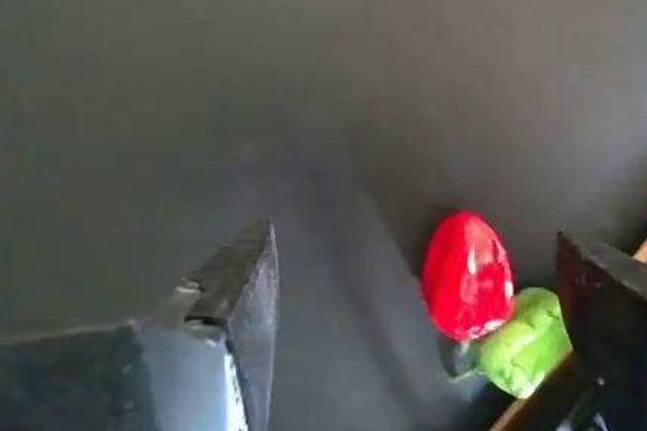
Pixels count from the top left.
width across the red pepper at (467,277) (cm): 2.9
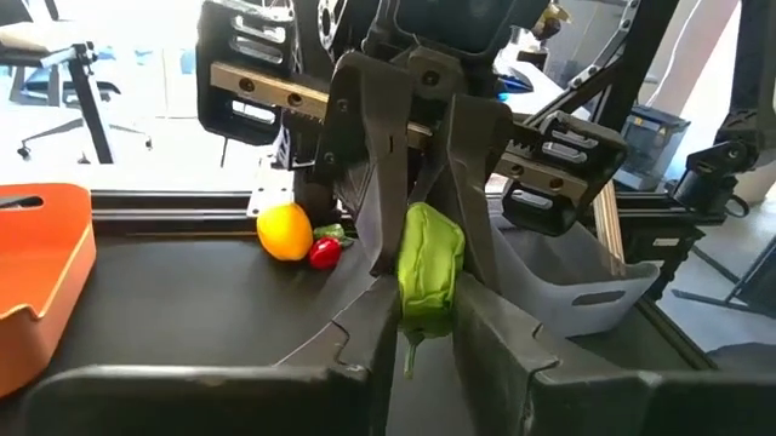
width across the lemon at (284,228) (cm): 5.8
